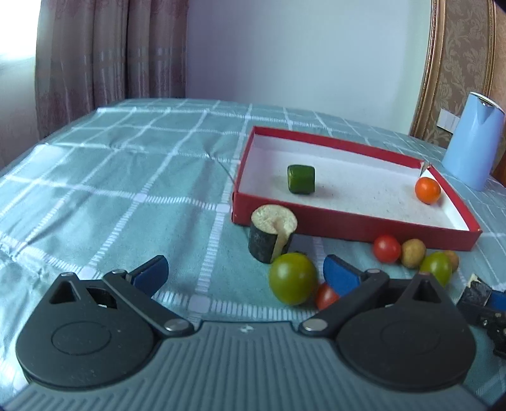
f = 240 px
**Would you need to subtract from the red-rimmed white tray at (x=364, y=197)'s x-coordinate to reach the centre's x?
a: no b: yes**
b

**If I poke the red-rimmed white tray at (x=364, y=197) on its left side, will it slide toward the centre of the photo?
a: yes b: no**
b

